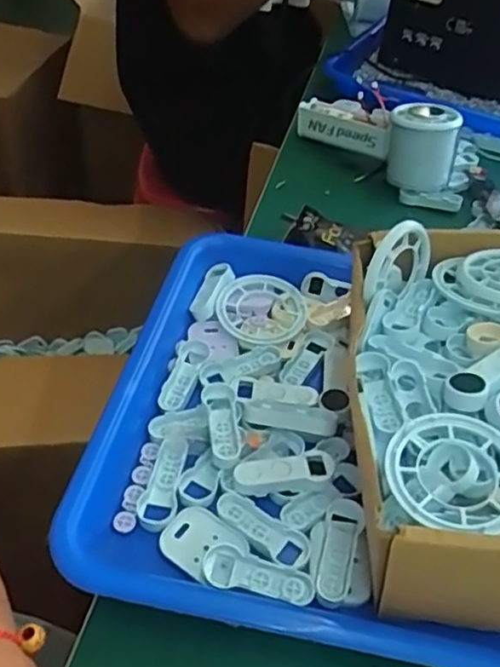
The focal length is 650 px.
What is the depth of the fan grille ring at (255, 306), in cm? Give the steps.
Edges: (215, 311), (306, 311)
Real span ≈ 5.9 cm
Span in pixels = 306 − 215 = 91 px
Depth = focal length × real span / span in pixels = 650 × 5.9 / 91 = 42.1 cm
